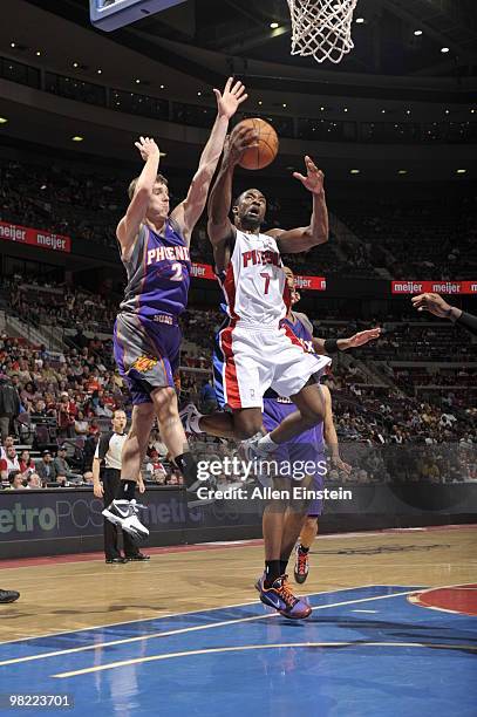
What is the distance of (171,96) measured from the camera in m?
28.9

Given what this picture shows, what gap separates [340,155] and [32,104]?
35.1ft

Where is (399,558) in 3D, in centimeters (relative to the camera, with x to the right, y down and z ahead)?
(190, 236, 1087)

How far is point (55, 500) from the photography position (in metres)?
11.9

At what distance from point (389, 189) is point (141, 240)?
98.1 feet

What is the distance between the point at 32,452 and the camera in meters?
15.2

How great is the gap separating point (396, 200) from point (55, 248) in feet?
50.6

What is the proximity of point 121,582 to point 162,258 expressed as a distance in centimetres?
390

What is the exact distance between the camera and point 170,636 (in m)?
5.50

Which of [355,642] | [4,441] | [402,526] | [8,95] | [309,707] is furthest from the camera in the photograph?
[8,95]

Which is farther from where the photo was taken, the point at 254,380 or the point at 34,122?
the point at 34,122

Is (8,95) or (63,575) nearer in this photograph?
(63,575)

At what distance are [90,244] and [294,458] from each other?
67.6 feet

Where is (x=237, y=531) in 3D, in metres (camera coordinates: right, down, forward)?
(-0.02, 2.70, 14.37)

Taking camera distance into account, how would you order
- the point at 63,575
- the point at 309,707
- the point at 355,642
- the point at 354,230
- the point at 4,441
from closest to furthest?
1. the point at 309,707
2. the point at 355,642
3. the point at 63,575
4. the point at 4,441
5. the point at 354,230

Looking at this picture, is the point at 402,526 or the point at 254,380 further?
the point at 402,526

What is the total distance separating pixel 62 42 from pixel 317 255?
11950mm

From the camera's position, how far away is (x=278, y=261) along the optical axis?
19.6 ft

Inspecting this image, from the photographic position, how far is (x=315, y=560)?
10727mm

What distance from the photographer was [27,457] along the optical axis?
12.8m

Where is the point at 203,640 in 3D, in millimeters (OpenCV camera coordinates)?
(-205, 1643, 5367)

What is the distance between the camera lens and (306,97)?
97.7 feet

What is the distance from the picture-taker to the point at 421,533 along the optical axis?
51.5 ft
